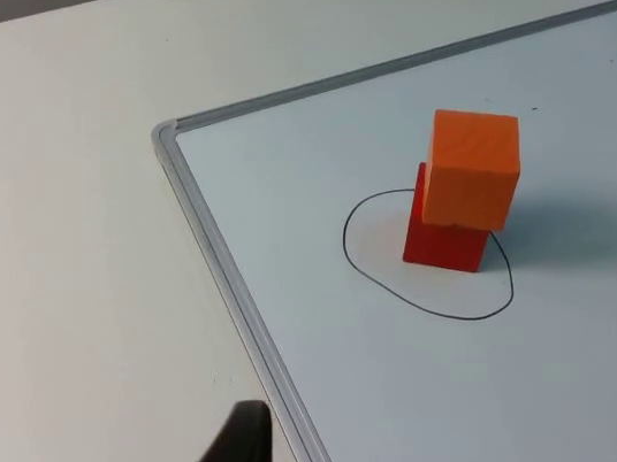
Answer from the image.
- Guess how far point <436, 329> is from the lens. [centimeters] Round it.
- roughly 45 centimeters
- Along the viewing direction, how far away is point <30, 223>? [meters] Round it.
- roughly 0.52 meters
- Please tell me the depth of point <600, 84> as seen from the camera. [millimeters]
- roughly 621 millimeters
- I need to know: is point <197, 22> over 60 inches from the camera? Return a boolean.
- false
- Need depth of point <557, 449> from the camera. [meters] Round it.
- roughly 0.40 meters
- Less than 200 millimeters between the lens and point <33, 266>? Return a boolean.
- false
